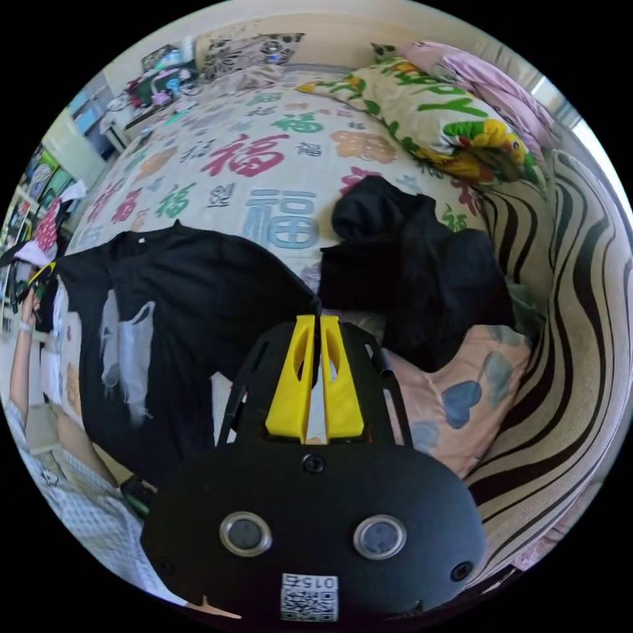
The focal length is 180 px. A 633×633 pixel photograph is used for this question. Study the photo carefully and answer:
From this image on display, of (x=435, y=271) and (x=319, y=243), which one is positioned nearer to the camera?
(x=435, y=271)

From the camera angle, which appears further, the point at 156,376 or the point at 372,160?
the point at 372,160

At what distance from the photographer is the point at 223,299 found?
0.240 metres

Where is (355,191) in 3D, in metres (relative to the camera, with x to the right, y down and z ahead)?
(0.058, -0.207, 0.248)

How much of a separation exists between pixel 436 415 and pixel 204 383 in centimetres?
30.4

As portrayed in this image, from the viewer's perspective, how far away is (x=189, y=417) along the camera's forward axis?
215 mm

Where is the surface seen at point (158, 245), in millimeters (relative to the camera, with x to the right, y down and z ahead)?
(-281, -135, 236)

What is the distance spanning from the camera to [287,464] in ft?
0.145

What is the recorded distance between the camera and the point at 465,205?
0.321 m

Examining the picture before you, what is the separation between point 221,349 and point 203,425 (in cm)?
12.2

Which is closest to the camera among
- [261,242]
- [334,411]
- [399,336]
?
[334,411]

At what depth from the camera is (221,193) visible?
0.268m

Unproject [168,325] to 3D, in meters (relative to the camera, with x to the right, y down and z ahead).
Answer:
(-0.232, 0.004, 0.231)

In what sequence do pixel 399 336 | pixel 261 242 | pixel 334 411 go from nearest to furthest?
pixel 334 411, pixel 399 336, pixel 261 242

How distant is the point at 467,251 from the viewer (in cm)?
13.8

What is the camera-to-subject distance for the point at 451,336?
0.173 meters

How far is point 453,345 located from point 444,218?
30.4 cm

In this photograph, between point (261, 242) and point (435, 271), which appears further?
point (261, 242)

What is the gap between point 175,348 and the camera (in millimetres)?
228

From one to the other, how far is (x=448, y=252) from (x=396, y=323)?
93 mm

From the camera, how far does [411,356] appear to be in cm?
19.9

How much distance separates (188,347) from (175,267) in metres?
0.129

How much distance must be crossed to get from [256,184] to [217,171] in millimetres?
113
